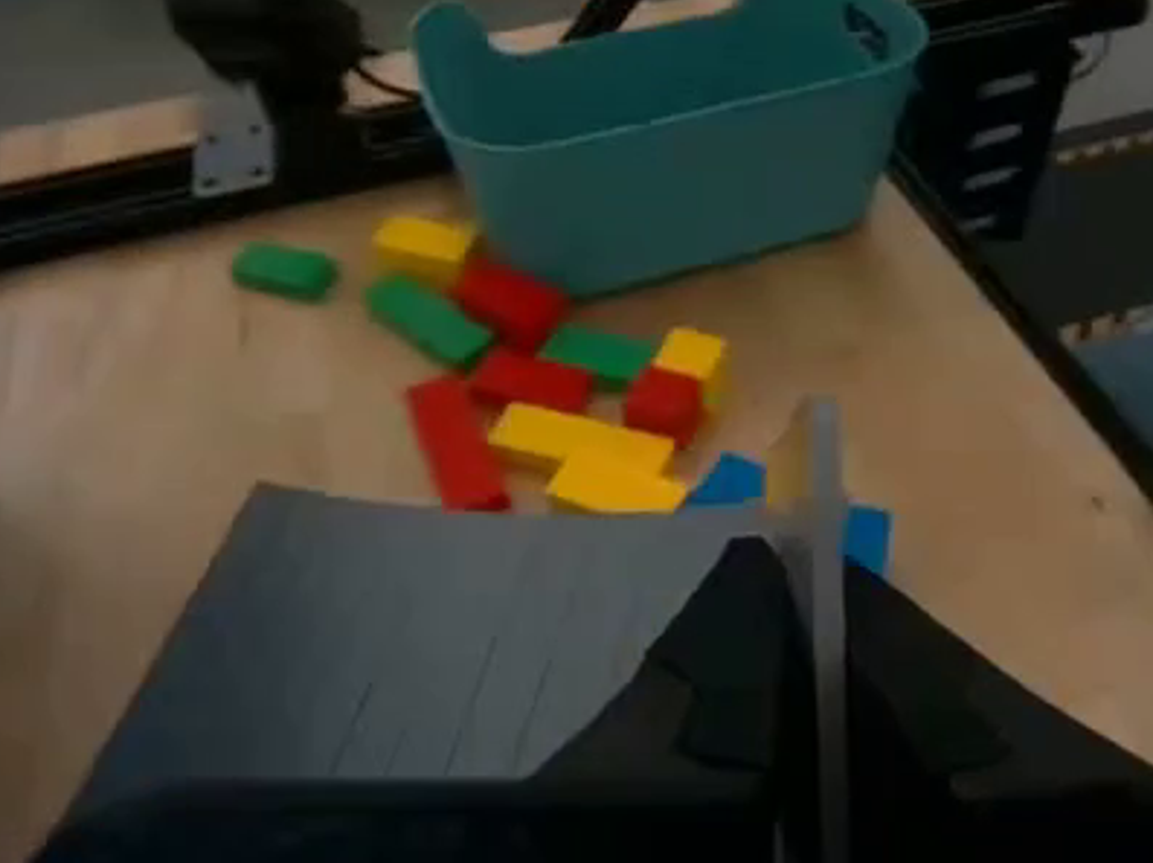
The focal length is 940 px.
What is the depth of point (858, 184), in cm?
56.7
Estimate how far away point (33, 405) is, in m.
0.53
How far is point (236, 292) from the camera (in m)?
0.58
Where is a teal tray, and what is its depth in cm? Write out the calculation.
Location: (669, 149)
Edges: (455, 160), (909, 74)
Size in the image = √((909 - 455)² + (160 - 74)²) = 462 px
True size ≈ 25.0 cm
Distance from the camera = focal length × true size / size in the image = 940 × 25.0 / 462 = 50.9 cm
